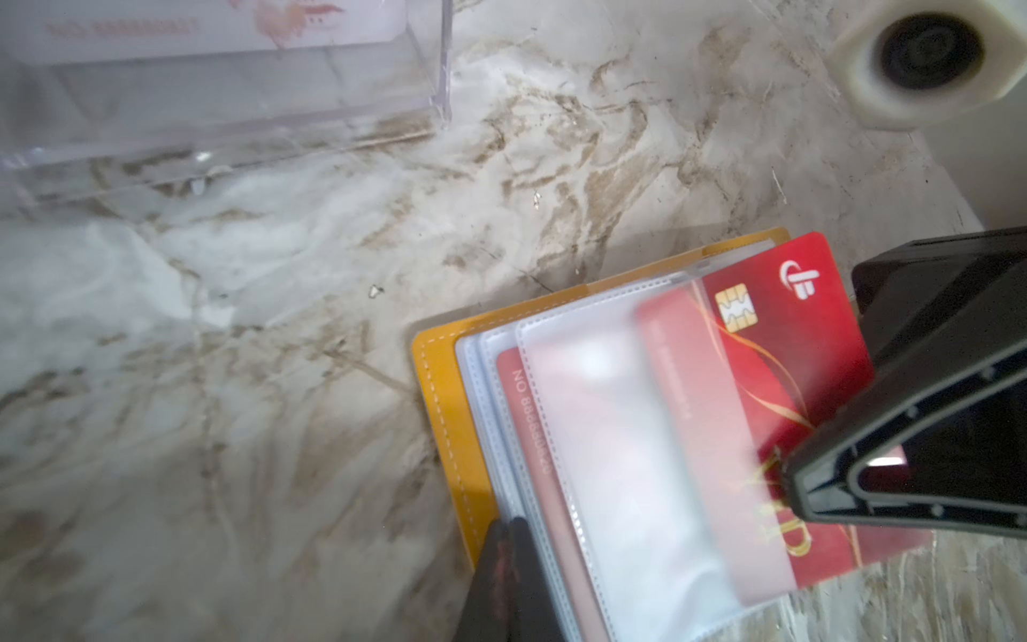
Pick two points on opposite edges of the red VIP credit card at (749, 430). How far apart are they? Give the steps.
Actual size ≈ 4.8 cm
Endpoints: (685, 453), (857, 392)
Apparent size = √((857 - 685)² + (453 - 392)²) = 182 px
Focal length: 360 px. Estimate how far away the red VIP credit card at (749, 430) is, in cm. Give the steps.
Depth = focal length × actual size / apparent size = 360 × 4.8 / 182 = 9.5 cm
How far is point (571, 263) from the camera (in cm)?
12.9
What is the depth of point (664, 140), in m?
0.160
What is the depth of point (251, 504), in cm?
8.3
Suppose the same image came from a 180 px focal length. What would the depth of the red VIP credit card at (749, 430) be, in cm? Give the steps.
Depth = focal length × actual size / apparent size = 180 × 4.8 / 182 = 4.7 cm
